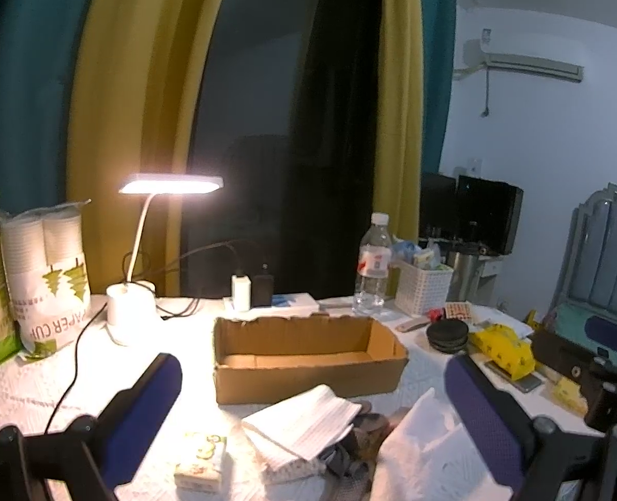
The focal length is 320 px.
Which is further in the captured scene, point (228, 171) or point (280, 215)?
point (280, 215)

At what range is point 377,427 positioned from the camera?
0.302 m

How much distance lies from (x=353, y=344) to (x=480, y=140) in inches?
83.84

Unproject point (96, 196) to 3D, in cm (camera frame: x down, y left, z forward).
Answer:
(-11.6, 43.0, 53.5)

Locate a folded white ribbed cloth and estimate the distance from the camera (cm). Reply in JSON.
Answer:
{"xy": [307, 420], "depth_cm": 29.7}

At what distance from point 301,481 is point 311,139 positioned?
108.5 cm

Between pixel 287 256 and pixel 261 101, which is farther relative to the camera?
pixel 287 256

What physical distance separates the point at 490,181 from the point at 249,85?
1.617 meters

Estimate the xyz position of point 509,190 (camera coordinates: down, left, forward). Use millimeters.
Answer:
(-391, -1250, 1669)

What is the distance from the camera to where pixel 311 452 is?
0.842 feet

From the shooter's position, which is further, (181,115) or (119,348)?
(181,115)

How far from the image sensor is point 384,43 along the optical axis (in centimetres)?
105.4

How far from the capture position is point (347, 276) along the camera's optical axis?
136.2 centimetres

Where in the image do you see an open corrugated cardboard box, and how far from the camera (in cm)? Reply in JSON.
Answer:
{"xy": [307, 353], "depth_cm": 49.7}

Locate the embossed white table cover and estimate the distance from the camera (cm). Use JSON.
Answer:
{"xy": [106, 373], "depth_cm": 36.0}

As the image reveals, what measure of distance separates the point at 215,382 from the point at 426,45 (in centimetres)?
198.4

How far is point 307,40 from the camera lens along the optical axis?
1.013 m

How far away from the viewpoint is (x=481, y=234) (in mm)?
1811

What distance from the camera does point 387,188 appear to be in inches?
46.65

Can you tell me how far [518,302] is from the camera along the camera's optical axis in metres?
1.910
